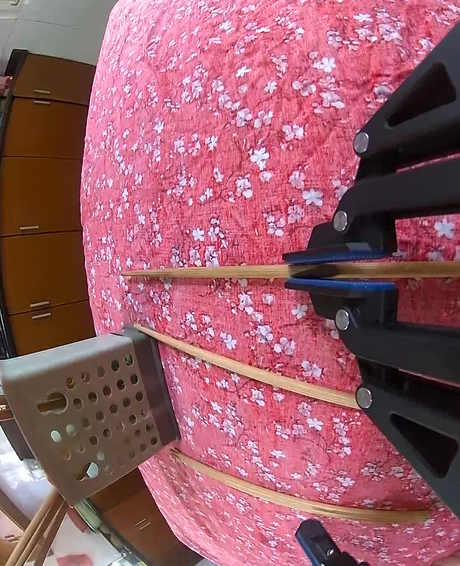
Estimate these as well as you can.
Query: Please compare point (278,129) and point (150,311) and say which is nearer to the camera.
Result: Point (278,129)
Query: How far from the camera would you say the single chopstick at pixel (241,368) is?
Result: 15.9 cm
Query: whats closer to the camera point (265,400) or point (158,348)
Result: Point (265,400)
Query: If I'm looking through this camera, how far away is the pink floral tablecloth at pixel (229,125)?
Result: 13.9 cm
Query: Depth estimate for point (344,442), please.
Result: 12.5 cm
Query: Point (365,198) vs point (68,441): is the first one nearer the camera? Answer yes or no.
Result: Yes
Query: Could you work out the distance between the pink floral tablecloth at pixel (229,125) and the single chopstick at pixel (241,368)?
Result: 15.7 cm
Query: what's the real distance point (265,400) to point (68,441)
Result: 15.6 cm
